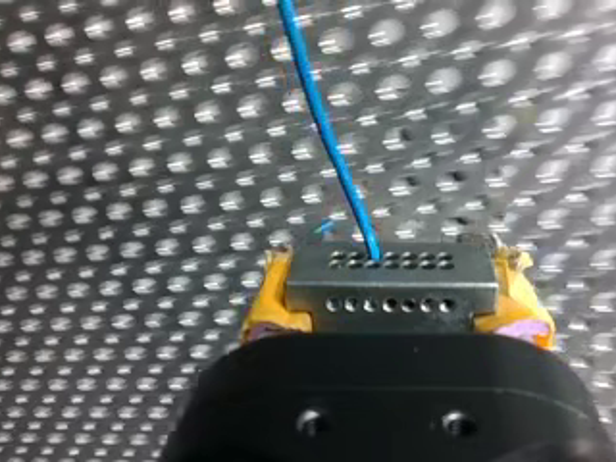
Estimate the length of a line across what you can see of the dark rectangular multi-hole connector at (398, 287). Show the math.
True span ≈ 4.3 cm
Endpoints: (287, 287), (497, 287)
Apparent span = 497 - 287 = 210 px
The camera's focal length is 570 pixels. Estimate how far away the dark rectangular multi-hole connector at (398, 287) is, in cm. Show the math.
Depth = focal length * true span / apparent span = 570 * 4.3 / 210 = 11.7 cm
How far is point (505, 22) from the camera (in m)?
0.21
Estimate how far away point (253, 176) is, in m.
0.26
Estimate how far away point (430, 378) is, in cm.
8.0
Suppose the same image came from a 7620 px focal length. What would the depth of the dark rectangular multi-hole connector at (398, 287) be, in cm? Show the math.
Depth = focal length * true span / apparent span = 7620 * 4.3 / 210 = 156.0 cm
